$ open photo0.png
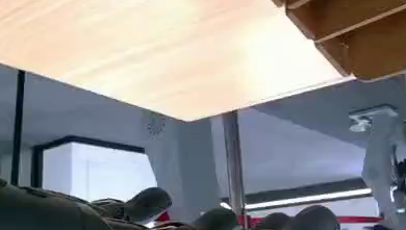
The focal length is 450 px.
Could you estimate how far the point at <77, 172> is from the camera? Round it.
147 in.
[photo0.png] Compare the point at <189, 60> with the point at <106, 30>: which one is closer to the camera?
The point at <106, 30>.
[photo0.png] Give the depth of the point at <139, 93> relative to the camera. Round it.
25 in.
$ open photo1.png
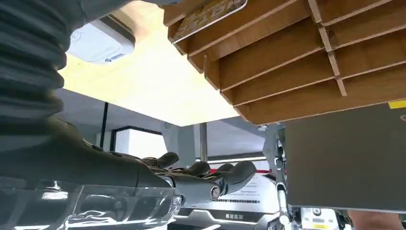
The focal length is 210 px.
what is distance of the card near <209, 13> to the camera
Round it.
5 in.
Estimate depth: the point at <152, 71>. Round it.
15 in.
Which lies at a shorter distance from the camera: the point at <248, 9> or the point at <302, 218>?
The point at <248, 9>.
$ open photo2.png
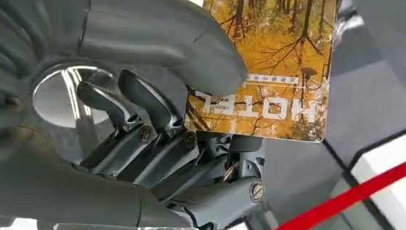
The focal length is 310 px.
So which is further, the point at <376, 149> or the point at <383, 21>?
The point at <376, 149>.
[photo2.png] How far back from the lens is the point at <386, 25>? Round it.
50 in.
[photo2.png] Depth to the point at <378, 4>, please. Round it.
52 in.
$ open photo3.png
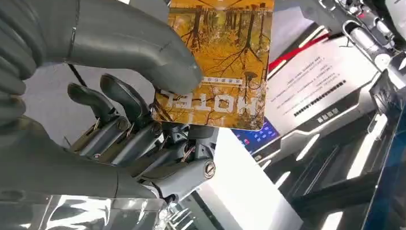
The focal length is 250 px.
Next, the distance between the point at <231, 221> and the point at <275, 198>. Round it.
36 in.
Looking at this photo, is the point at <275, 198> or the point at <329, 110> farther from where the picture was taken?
The point at <329, 110>.
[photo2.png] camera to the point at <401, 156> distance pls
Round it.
125 in.
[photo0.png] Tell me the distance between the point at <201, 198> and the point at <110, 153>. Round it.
100 in.
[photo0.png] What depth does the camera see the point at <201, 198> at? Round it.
62 in.
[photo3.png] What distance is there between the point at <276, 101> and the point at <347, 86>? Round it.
97 in.
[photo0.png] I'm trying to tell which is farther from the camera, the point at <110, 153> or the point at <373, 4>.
The point at <110, 153>.
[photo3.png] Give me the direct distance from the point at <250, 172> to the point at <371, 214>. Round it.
72 in.
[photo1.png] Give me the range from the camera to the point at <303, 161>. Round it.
12 in.
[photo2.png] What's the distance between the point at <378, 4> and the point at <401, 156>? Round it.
98 in.
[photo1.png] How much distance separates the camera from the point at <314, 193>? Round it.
11 in.
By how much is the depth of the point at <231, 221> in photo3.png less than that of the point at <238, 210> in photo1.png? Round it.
220 in.
